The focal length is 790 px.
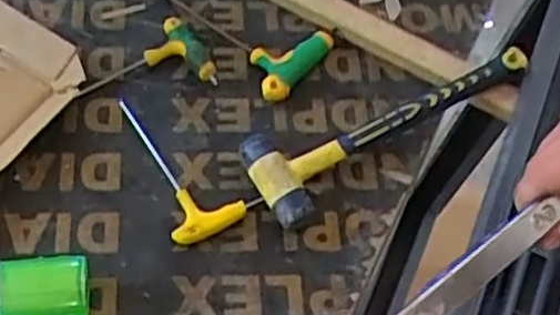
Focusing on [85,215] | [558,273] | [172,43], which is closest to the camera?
[558,273]

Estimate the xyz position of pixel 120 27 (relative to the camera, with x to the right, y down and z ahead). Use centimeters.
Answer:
(-14.1, -11.5, 69.2)

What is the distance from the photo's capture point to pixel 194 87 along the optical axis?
2.207 ft

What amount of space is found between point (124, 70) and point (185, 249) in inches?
6.59

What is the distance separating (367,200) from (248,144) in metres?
0.107

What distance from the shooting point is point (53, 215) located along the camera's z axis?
1.946ft

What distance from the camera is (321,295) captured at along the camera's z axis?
1.951 feet

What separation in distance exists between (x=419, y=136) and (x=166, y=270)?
0.774 feet

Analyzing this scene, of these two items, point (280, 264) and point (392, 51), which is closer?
point (280, 264)

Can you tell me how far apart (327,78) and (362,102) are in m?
0.037

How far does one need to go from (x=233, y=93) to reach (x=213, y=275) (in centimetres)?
16.3

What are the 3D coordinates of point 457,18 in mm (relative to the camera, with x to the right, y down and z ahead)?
(164, -129, 740)

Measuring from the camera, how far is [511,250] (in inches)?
19.14

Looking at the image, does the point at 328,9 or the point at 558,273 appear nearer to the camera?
the point at 558,273

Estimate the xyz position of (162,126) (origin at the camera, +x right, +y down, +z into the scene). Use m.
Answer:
(-0.098, -0.025, 0.652)

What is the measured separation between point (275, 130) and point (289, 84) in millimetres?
49

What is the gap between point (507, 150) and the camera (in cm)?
61.8

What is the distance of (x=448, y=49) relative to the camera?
72.2cm

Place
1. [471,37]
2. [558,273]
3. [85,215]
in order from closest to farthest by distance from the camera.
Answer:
[558,273]
[85,215]
[471,37]

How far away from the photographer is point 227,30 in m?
0.704

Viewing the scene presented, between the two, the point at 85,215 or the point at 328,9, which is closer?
the point at 85,215

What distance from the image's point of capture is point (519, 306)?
1.765 ft

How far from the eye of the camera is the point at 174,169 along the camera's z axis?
2.088 ft
